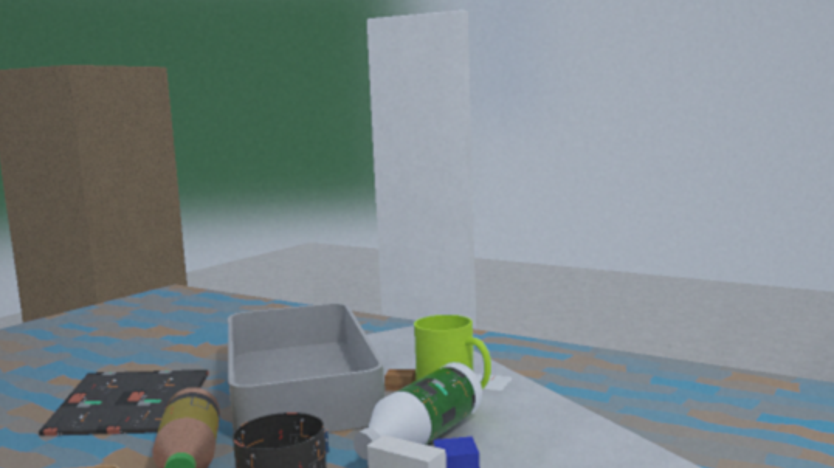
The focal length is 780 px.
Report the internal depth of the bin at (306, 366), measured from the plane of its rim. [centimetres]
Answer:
6.6
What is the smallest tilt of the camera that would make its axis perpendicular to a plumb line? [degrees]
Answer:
10
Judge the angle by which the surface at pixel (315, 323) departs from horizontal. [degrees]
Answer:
90
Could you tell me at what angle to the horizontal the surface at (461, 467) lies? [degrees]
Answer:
90
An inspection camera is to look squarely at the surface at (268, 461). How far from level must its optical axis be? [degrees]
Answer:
0
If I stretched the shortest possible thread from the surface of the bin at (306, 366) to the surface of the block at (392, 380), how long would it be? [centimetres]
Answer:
1.5
